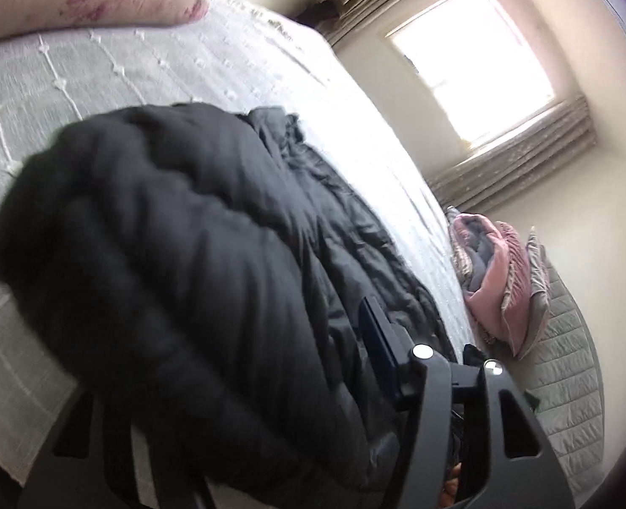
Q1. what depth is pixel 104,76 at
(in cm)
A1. I'd say 14.9 centimetres.

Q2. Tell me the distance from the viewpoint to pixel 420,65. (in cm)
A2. Looks like 178.4 centimetres.

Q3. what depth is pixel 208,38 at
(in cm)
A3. Estimated at 31.9 centimetres.

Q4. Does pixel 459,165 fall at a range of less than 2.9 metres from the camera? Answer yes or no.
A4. Yes.

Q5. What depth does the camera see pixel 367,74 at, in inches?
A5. About 75.0 inches.

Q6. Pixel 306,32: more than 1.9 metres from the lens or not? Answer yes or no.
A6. No.

